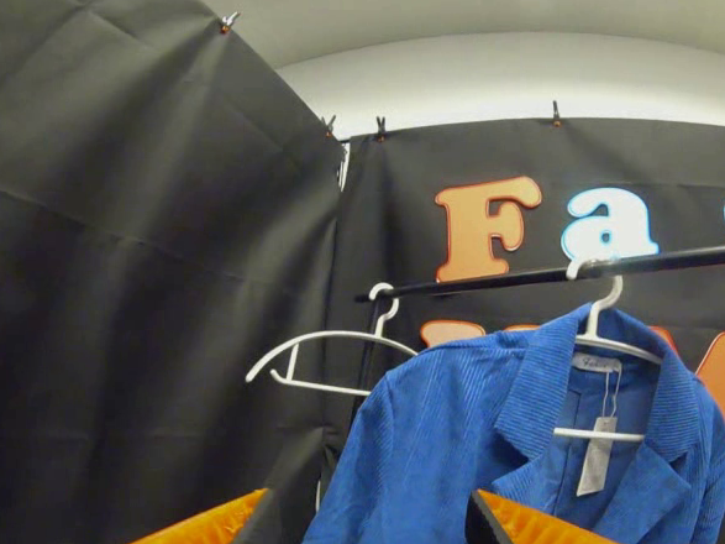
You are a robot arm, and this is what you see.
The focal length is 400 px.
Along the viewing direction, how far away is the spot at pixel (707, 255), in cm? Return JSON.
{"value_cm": 24.1}

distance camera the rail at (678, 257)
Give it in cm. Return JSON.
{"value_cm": 26.3}

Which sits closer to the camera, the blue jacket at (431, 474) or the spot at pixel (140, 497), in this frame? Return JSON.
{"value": "blue jacket at (431, 474)"}

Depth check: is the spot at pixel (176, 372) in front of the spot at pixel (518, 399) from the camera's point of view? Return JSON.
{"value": false}

